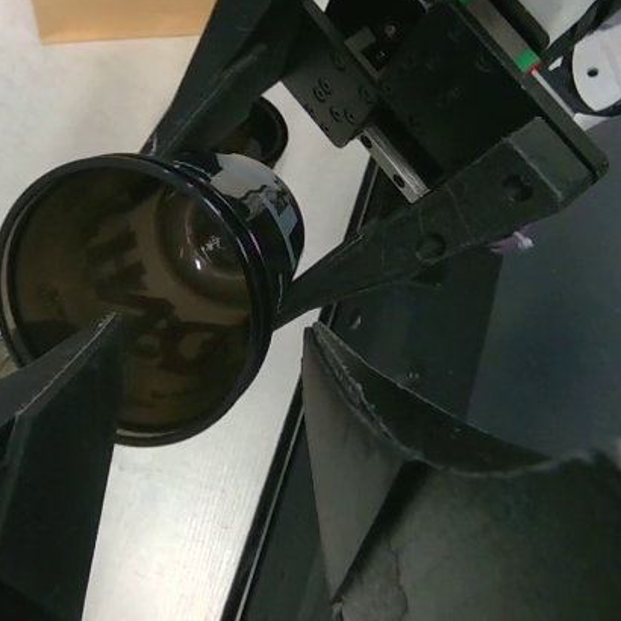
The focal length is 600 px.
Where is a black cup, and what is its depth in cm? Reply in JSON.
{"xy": [182, 246], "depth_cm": 22.6}
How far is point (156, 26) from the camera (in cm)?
51.5
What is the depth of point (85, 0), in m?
0.47
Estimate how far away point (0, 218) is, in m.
0.47
